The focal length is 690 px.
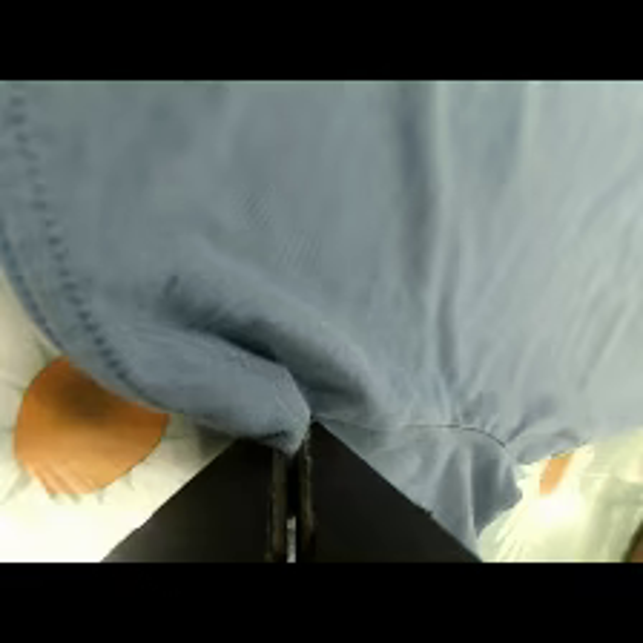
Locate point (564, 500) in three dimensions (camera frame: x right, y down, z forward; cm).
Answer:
(16.4, 10.4, 42.7)

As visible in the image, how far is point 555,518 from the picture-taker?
428 mm

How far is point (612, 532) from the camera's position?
0.554 meters

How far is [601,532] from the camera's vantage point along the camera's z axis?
528mm

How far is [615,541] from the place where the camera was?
573 millimetres

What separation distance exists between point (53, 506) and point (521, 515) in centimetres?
29.4

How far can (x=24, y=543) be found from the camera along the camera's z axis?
151 millimetres

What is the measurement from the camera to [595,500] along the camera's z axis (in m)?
0.481

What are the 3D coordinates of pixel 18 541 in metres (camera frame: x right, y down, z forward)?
(-0.061, 0.045, 0.149)

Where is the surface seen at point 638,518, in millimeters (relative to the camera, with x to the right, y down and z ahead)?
(297, 163, 604)

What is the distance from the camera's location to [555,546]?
1.478 ft

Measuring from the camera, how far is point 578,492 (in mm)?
443

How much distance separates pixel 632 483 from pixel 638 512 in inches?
2.83

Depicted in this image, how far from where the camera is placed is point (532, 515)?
393mm
